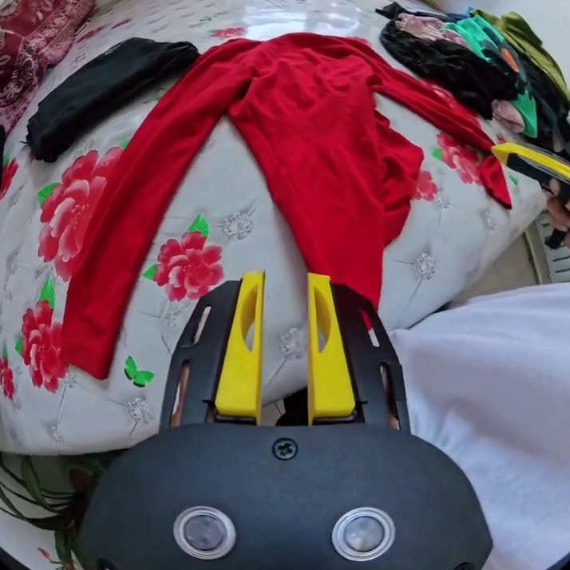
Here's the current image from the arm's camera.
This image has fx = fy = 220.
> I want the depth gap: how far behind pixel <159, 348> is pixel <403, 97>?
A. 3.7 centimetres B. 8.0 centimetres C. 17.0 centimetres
B
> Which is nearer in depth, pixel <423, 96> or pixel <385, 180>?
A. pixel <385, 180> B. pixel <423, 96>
A
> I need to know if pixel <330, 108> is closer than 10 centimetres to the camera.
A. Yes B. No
B
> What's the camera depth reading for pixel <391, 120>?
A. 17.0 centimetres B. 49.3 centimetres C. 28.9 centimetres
C
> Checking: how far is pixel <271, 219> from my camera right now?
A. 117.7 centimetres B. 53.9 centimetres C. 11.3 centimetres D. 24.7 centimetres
D
